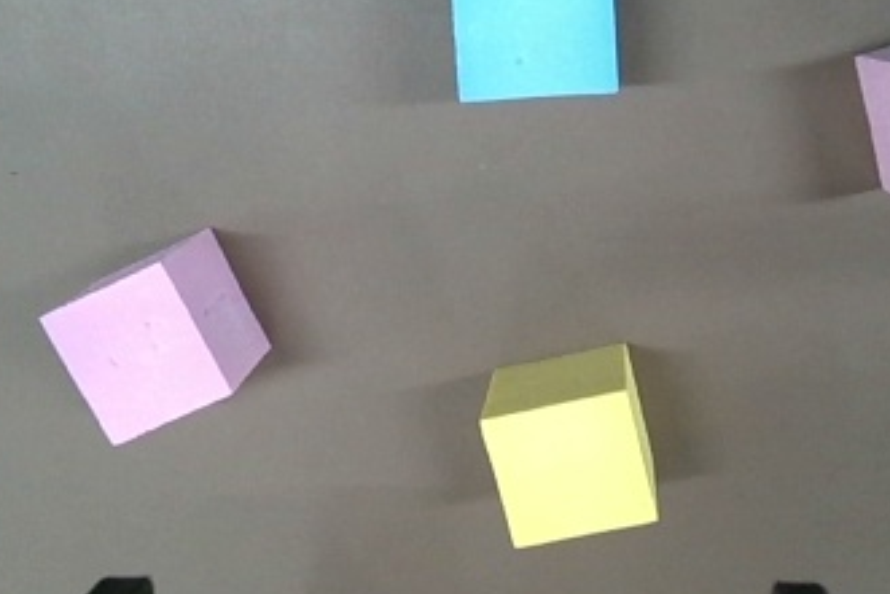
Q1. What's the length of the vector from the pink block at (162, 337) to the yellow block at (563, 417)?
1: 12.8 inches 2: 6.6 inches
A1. 2: 6.6 inches

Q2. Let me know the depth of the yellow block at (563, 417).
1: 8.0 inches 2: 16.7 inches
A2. 2: 16.7 inches

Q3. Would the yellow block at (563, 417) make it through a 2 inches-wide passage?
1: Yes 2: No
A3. 2: No

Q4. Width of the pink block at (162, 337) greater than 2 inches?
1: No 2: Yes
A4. 2: Yes

